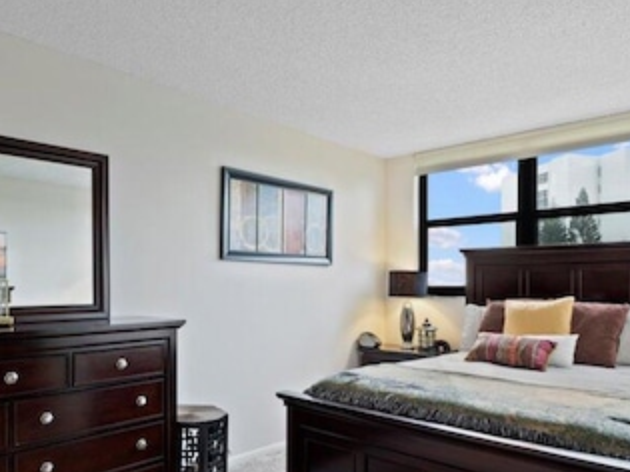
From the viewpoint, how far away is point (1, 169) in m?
2.59

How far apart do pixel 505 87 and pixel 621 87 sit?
685 mm

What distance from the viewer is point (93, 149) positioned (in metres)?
3.02

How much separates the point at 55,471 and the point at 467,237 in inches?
148

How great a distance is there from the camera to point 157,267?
3.26m

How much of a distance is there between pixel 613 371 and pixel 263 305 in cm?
222

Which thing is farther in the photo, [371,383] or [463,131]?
[463,131]

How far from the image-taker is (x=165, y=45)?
9.41 ft

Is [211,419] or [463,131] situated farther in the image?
[463,131]

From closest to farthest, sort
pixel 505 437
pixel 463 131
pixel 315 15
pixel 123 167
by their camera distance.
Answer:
1. pixel 505 437
2. pixel 315 15
3. pixel 123 167
4. pixel 463 131

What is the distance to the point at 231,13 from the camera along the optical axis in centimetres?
256

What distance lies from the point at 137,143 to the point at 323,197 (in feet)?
5.64

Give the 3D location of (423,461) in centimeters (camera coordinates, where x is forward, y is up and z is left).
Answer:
(226, -95, -45)

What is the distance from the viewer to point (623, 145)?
4170mm

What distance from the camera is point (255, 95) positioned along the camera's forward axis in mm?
3601

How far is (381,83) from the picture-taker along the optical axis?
3420 mm

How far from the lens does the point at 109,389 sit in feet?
7.96

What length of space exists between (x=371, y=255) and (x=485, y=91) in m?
1.93

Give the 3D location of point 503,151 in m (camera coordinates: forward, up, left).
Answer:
(4.58, 0.65, -1.48)

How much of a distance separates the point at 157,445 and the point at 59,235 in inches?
46.0

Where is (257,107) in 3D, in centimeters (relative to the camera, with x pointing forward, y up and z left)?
(383, 85, 40)

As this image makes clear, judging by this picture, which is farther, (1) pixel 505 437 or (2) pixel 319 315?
(2) pixel 319 315

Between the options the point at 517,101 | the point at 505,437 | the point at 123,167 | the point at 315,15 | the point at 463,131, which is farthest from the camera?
the point at 463,131
